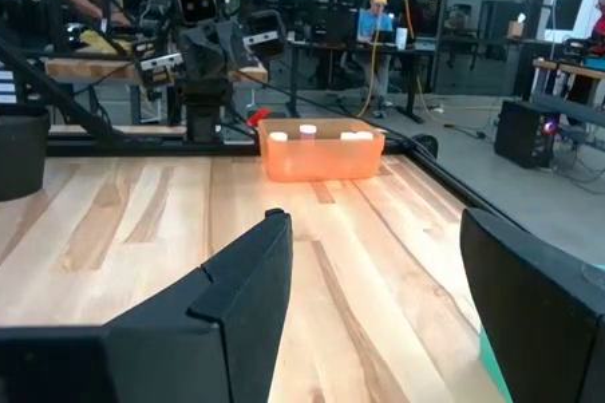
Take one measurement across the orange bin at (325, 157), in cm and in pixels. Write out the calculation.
Real size: about 18.0 cm
Edge pixels: (261, 150), (382, 150)
Apparent size = 382 - 261 = 121 px
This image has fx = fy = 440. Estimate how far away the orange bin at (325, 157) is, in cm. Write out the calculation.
Depth = focal length * real size / apparent size = 440 * 18.0 / 121 = 65.5 cm
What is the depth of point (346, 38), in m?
3.873
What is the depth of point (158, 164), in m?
0.676
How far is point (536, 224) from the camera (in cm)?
249.3
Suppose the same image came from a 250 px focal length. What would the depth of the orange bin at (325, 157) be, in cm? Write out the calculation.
Depth = focal length * real size / apparent size = 250 * 18.0 / 121 = 37.2 cm
